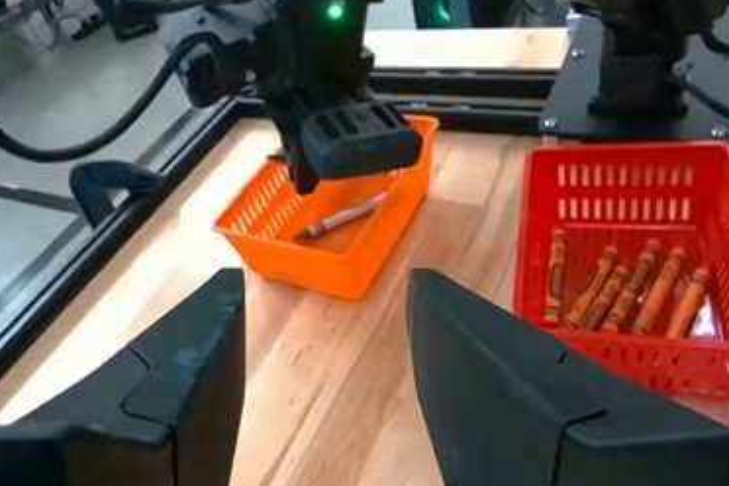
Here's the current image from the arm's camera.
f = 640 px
Swinging the camera to the left, is the red basket at pixel (x=628, y=194) lost from view earlier or later than the middle of the current shot?
earlier

Suppose the image is cut down the middle and the two halves trade places. Would the part of the red basket at pixel (x=628, y=194) then sit in the left-hand half?
yes

